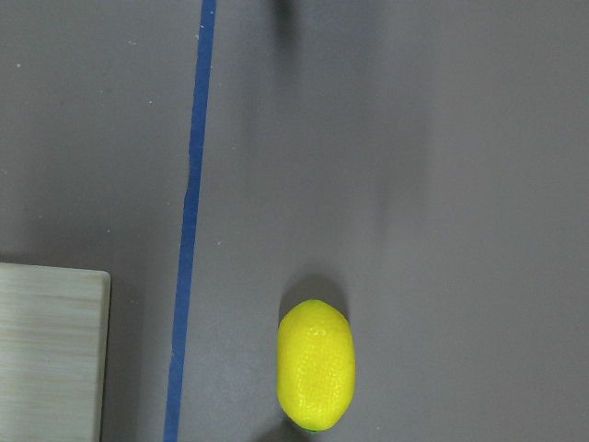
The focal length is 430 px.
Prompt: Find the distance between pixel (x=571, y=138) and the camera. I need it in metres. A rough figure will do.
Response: 0.32 metres

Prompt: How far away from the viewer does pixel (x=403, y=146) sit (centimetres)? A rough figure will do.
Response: 31 centimetres

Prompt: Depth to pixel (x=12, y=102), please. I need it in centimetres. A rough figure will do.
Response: 29 centimetres

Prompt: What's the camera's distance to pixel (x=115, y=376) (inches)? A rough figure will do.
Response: 12 inches

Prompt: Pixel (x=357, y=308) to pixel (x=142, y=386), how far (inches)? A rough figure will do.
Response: 7 inches

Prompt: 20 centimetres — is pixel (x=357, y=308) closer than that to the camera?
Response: No

